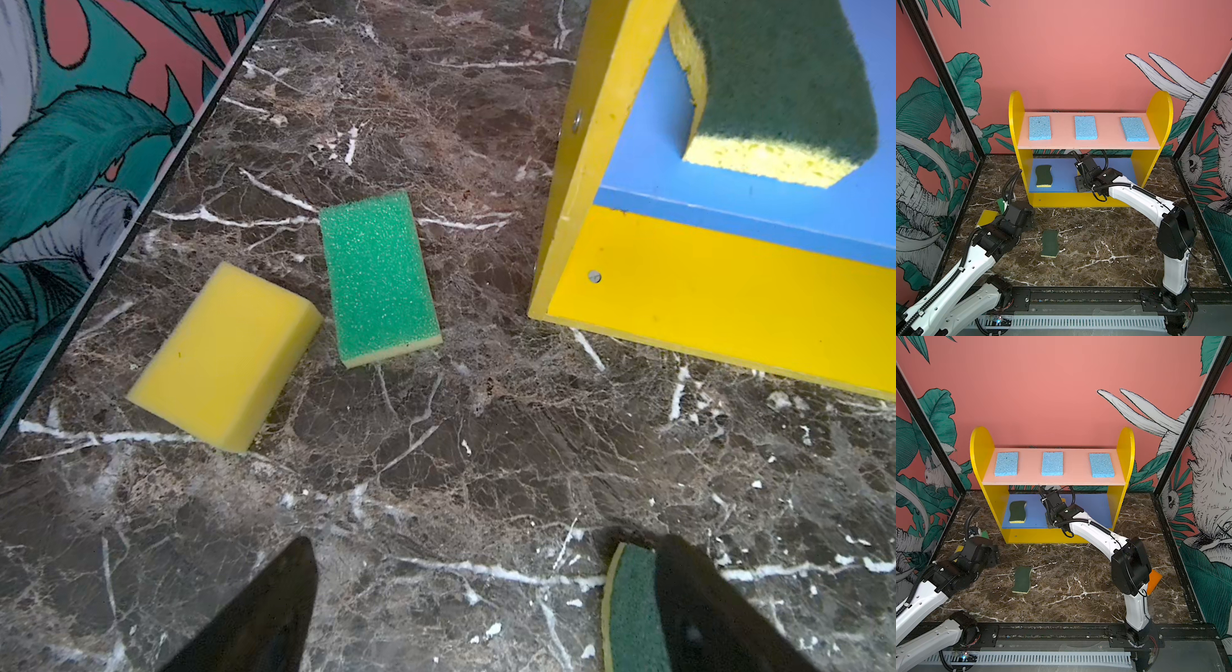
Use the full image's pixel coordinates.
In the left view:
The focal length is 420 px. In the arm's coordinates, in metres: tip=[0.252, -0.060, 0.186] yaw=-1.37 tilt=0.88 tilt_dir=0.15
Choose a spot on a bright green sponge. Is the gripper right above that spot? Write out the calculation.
Bright green sponge: at (378, 274)
Spot straight below the gripper: (462, 532)
Gap right in the picture ≈ -0.061 m
Gap up in the picture ≈ 0.157 m
Picture right, in the arm's axes = (cos(yaw), sin(yaw)) = (cos(-1.37), sin(-1.37)) = (0.199, -0.980)
Picture up, in the arm's axes = (-sin(yaw), cos(yaw)) = (0.980, 0.199)
Move = gap right * picture right + gap up * picture up = -0.061 * (0.199, -0.980) + 0.157 * (0.980, 0.199) = (0.142, 0.091) m
Target = tip + move = (0.252, -0.060) + (0.142, 0.091) = (0.394, 0.031) m
Distance to move = sqrt(0.142^2 + 0.091^2) = 0.169 m
Lined up (within 0.02 m)? 0.169 >= 0.02, so no
